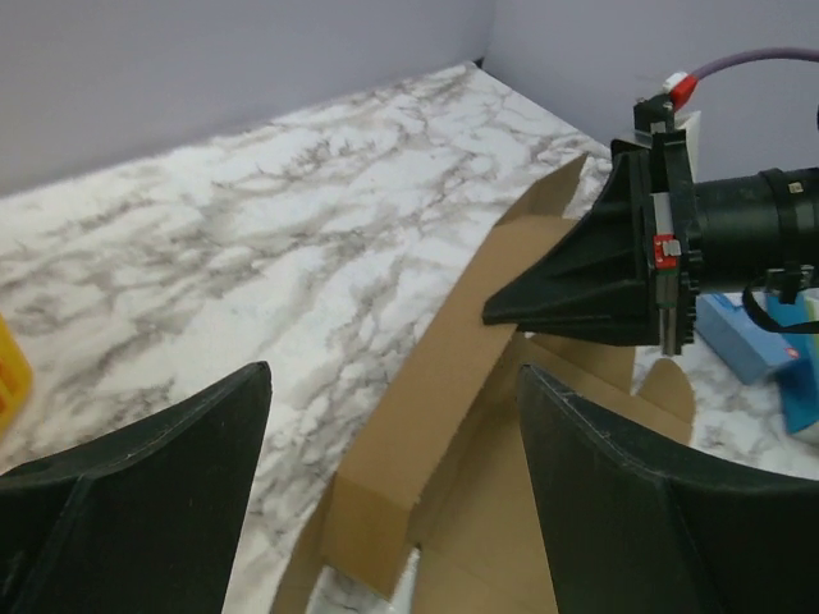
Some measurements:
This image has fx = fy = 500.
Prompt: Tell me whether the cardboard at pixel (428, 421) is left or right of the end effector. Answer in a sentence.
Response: To line up with the cardboard at pixel (428, 421), the gripper must shift right.

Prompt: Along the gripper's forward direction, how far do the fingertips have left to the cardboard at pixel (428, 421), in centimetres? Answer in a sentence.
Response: Only counting the approach direction, the cardboard at pixel (428, 421) is forward of the fingertip plane by 2.1 cm.

